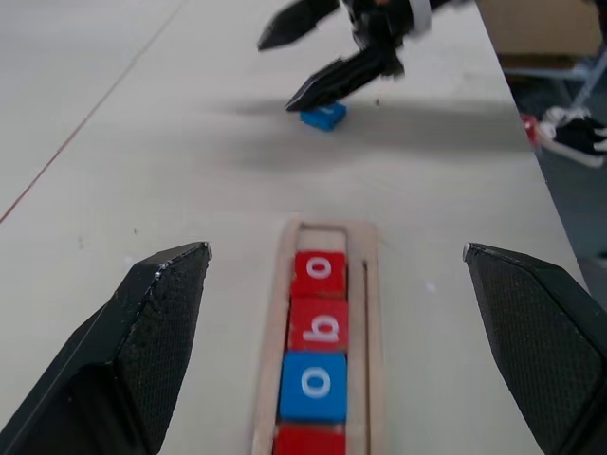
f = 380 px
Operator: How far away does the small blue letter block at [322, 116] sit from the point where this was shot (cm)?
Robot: 30.5 cm
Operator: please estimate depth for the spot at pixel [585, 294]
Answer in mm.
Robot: 68 mm
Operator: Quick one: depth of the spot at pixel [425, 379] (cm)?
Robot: 18.7 cm
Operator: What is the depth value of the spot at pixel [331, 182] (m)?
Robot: 0.275 m
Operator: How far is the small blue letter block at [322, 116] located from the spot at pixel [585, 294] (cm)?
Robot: 26.2 cm
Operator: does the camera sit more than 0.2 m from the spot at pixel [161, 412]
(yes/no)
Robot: no
